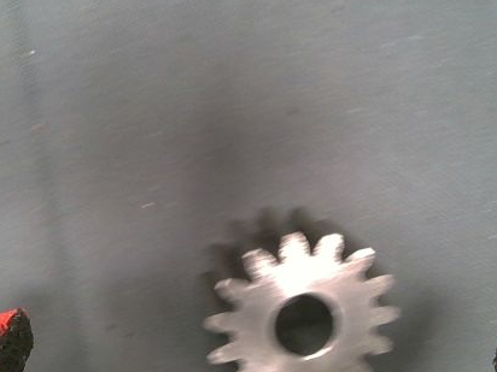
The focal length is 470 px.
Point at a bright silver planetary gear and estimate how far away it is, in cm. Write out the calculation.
Position in the image: (317, 273)
Endpoints: (225, 334), (381, 305)
Span in pixels = √((381 - 225)² + (334 - 305)²) = 159 px
Actual span ≈ 3.4 cm
Distance from the camera = focal length · actual span / span in pixels = 470 · 3.4 / 159 = 10.1 cm
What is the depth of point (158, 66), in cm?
10.5
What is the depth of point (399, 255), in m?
0.12
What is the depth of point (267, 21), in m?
0.10
